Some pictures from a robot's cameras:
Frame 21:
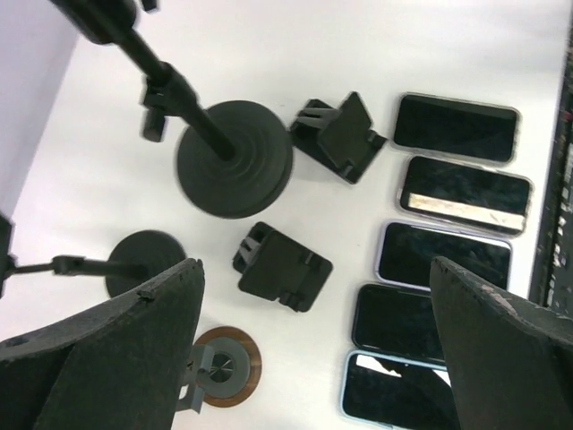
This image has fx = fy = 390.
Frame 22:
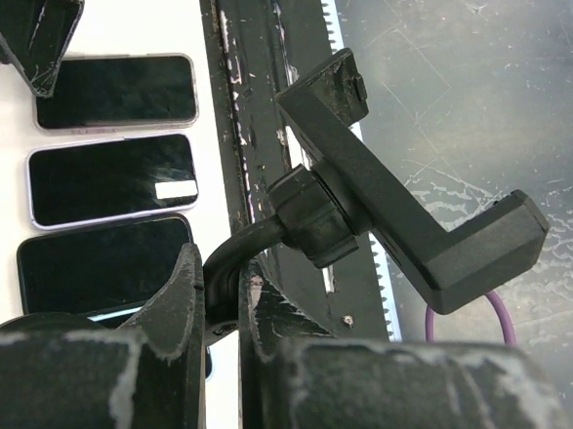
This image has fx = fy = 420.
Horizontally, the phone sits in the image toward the left.
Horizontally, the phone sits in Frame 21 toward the right.
